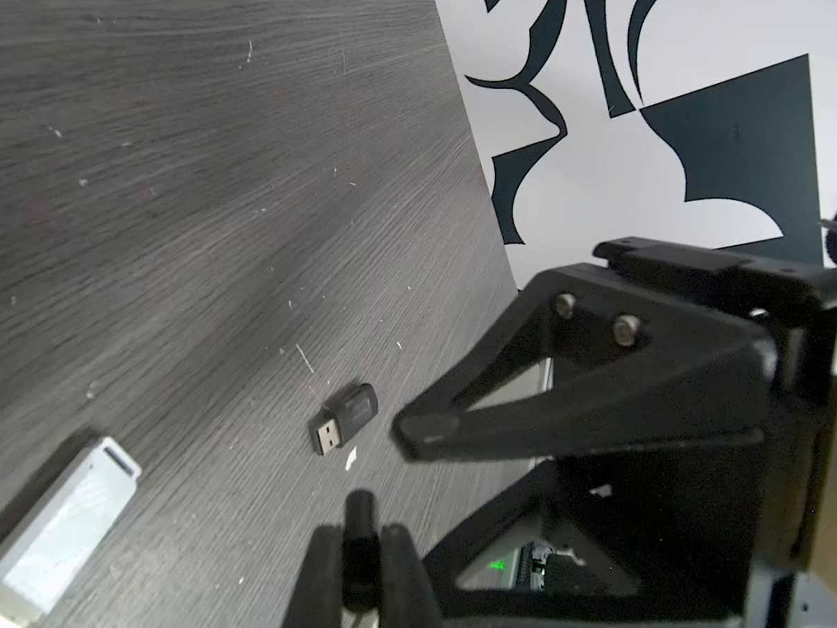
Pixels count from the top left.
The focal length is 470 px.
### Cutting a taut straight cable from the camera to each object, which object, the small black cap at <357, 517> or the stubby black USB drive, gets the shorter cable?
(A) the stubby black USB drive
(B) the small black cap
B

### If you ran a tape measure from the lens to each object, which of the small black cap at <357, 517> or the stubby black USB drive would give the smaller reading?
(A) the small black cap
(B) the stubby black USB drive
A

